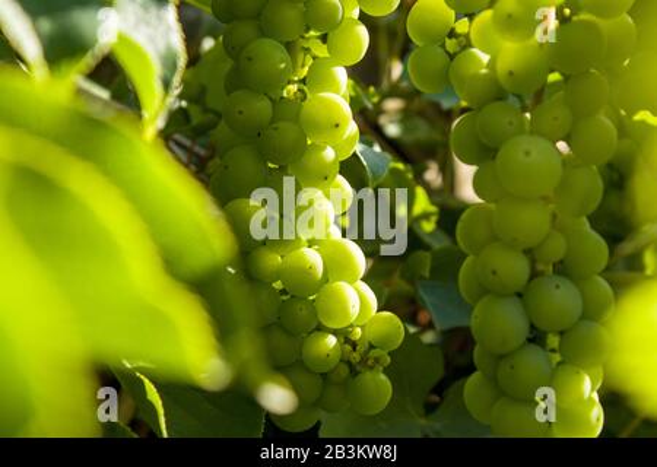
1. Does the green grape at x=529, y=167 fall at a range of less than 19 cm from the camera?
nope
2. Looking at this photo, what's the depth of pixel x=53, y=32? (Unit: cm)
25.8 cm
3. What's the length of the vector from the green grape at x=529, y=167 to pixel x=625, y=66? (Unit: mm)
45 mm
